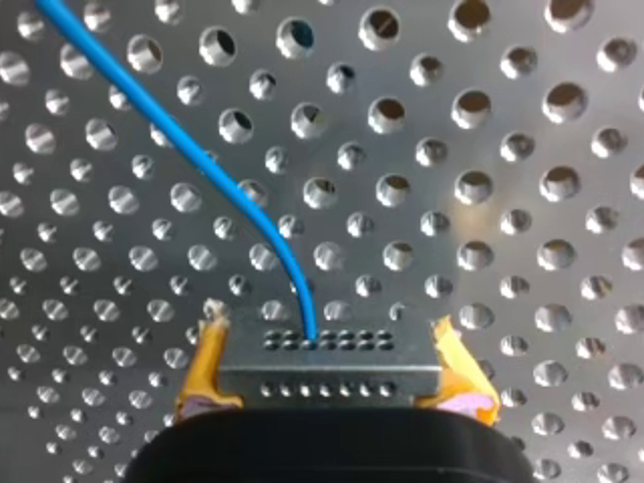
Compare the depth of the spot at (244,262) and the connector @ (329,381); which is closer to the camera?
Answer:
The closer one is the connector @ (329,381).
Please compare the spot at (331,443) and the spot at (566,425) and say which is nearer to the camera.
Answer:
The spot at (331,443) is closest.
Tell me: the spot at (246,41) or the spot at (73,216), which is nearer the camera?
Answer:
The spot at (246,41) is nearer.
